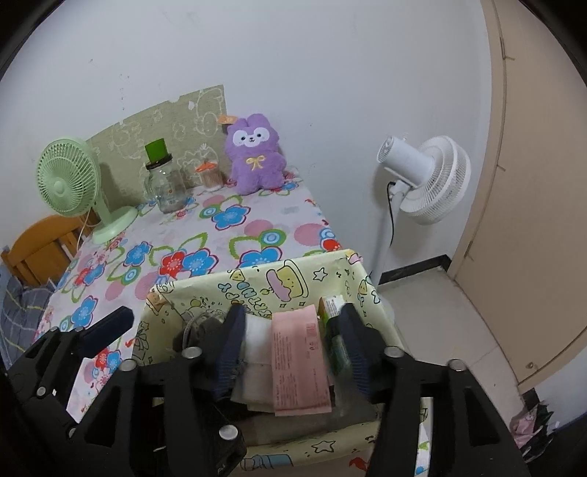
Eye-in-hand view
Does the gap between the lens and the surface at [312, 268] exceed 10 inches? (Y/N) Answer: N.
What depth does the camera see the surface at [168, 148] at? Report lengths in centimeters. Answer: 54.0 centimeters.
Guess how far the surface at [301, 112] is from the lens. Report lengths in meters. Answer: 0.556 meters.
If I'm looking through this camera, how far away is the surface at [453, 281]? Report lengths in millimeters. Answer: 1108 millimeters.
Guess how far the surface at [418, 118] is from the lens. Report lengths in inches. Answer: 23.6 inches.
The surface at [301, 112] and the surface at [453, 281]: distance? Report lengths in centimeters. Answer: 124.5 centimeters.
